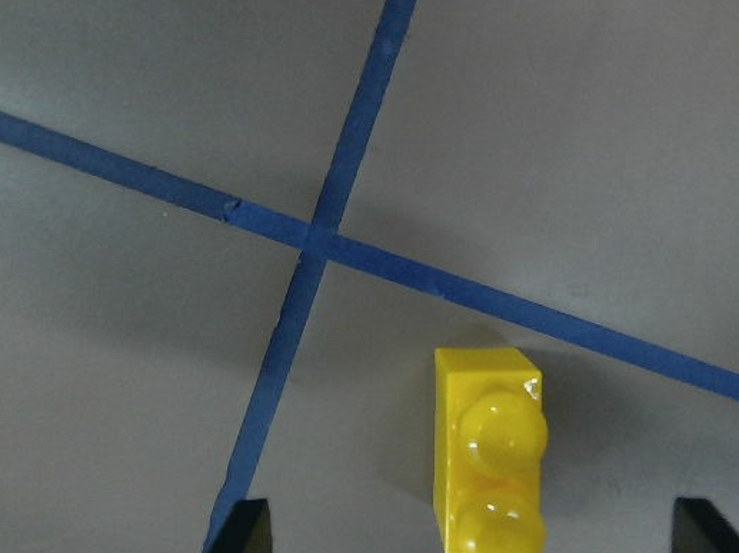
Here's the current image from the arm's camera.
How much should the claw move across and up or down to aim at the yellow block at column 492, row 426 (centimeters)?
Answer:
0.7 to the right; 0.9 up
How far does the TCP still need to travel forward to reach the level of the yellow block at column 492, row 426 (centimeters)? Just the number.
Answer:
3.7
